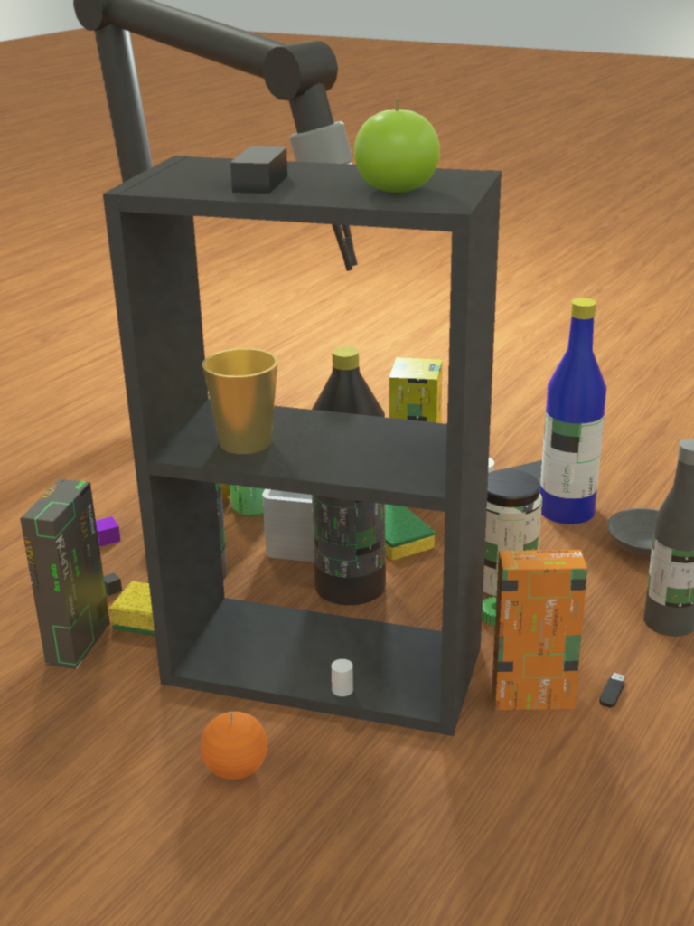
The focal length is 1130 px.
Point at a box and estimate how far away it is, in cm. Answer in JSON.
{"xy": [66, 572], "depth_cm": 122.0}
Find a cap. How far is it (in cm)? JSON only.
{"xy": [342, 677], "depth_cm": 118.4}
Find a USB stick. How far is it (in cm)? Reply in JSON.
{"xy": [612, 691], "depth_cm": 120.5}
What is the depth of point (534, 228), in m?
2.794
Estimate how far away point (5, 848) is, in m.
1.035
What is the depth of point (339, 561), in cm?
134.2
